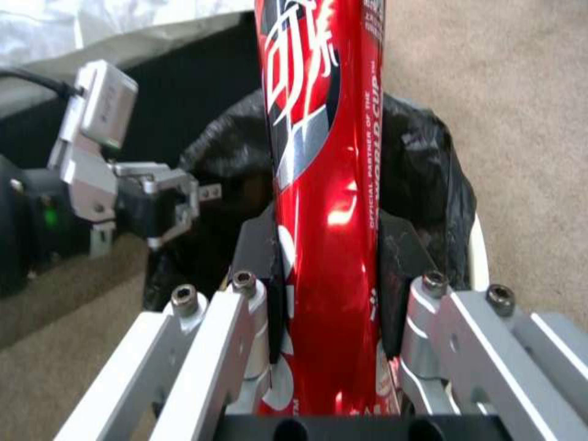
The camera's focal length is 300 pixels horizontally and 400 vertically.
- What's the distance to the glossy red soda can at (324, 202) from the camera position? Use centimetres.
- 9.6 cm
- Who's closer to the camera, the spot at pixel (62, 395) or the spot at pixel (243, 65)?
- The spot at pixel (243, 65)
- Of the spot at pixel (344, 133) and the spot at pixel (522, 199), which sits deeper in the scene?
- The spot at pixel (522, 199)
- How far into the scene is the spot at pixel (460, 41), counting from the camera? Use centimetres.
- 100.1 cm
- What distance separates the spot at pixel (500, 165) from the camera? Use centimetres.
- 70.4 cm
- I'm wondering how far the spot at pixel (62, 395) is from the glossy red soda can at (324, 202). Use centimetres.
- 75.6 cm
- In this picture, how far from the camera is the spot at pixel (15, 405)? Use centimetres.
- 59.4 cm
